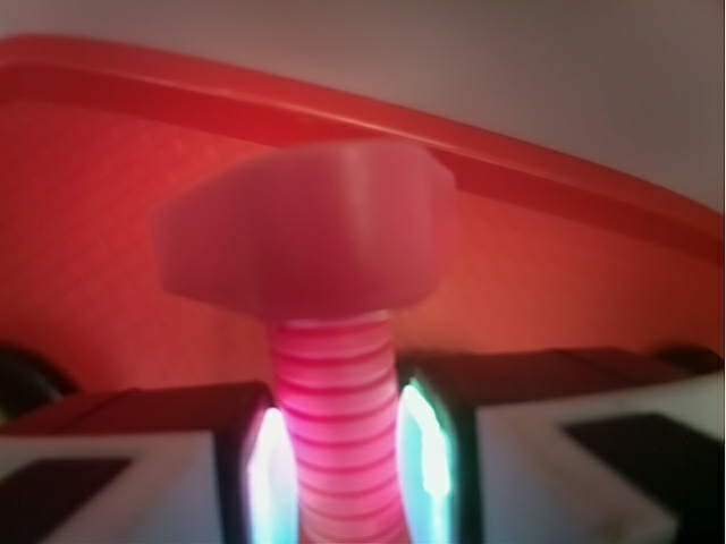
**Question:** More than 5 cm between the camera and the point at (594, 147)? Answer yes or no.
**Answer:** yes

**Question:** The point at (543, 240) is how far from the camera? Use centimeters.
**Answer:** 14.4 cm

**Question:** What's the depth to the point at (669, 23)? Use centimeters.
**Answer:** 12.3 cm

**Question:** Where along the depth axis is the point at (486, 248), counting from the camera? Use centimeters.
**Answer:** 14.0 cm

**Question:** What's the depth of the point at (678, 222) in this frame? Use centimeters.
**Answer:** 14.4 cm

